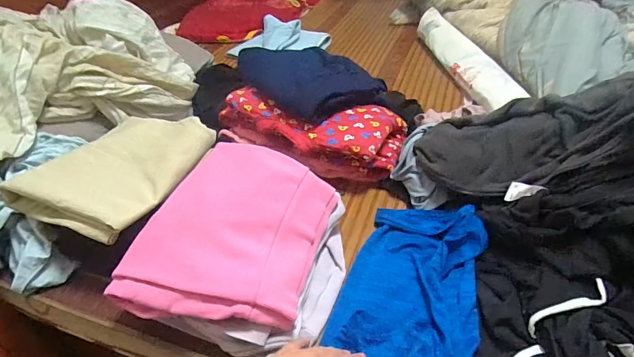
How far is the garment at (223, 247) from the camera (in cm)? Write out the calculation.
Edge pixels: (257, 145), (194, 317)
Actual span ≈ 26.6 cm
Span in the image = √((257 - 194)² + (317 - 145)²) = 183 px
Focal length ≈ 390 px
Distance = focal length × actual span / span in the image = 390 × 26.6 / 183 = 56.7 cm
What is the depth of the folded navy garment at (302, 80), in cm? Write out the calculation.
Edge pixels: (246, 83), (386, 83)
Actual span ≈ 30.7 cm
Span in the image = 386 - 246 = 140 px
Distance = focal length × actual span / span in the image = 390 × 30.7 / 140 = 85.5 cm
